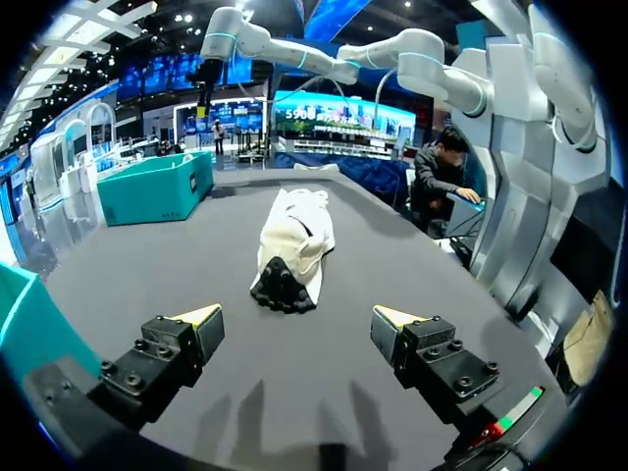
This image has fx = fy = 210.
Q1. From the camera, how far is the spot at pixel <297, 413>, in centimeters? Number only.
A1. 14

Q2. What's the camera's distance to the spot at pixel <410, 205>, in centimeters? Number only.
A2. 167

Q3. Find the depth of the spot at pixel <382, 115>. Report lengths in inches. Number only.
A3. 90

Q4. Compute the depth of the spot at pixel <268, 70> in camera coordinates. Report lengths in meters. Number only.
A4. 4.09

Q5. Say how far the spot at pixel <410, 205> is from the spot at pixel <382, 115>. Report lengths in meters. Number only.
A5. 1.45

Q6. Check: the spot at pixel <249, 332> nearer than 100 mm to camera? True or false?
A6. False

